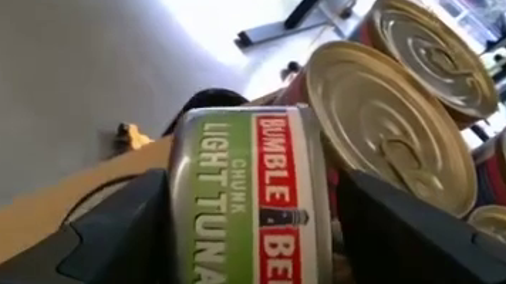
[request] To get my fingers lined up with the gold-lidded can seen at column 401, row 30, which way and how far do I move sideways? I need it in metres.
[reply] right by 0.101 m
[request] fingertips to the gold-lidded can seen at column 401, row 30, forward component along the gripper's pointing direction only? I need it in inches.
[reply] 6.1 in
